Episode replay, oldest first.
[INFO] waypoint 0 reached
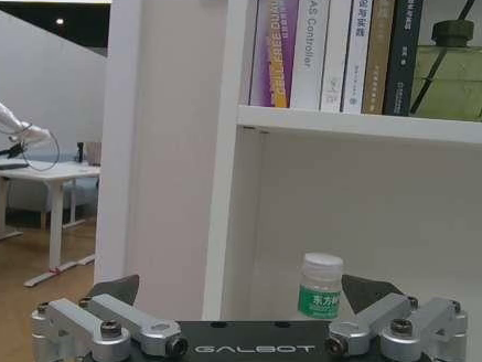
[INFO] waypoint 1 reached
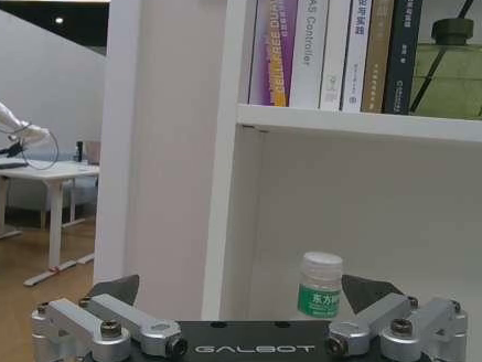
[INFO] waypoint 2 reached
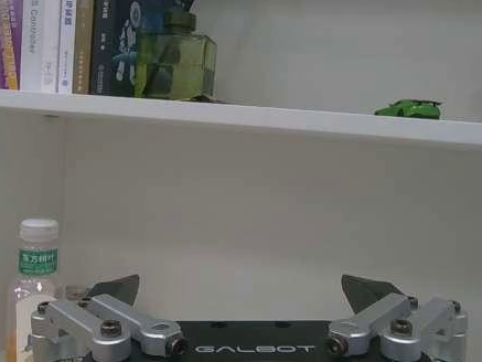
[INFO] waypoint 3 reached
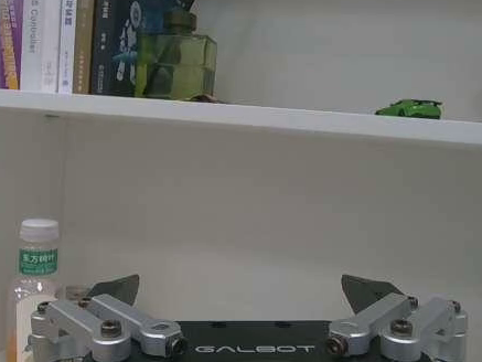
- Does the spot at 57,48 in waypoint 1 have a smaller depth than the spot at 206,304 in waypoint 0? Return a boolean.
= False
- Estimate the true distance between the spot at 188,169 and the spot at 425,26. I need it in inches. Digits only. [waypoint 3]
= 15.0
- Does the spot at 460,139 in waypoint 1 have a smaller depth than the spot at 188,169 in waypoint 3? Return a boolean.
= True
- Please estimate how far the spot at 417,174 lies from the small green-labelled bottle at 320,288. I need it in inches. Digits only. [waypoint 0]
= 10.8
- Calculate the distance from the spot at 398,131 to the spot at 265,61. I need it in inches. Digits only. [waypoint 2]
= 11.5
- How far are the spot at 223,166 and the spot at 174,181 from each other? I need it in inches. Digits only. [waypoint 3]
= 3.1
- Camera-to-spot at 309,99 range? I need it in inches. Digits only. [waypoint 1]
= 17.7
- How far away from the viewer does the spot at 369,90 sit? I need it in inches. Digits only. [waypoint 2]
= 23.9
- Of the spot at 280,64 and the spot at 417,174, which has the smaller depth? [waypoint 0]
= spot at 280,64
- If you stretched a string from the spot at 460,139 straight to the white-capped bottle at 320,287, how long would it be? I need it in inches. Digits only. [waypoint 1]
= 7.1
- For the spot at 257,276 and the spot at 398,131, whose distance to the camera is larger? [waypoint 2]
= spot at 257,276
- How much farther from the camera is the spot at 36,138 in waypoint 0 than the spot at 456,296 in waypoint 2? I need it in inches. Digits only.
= 80.6
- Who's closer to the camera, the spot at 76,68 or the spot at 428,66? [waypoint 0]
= spot at 428,66
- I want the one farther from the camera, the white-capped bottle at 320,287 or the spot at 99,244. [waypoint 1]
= spot at 99,244
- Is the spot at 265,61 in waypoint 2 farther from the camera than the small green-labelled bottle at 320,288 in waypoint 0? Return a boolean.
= True
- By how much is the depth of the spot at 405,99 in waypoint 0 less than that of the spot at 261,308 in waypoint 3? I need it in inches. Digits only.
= 8.7
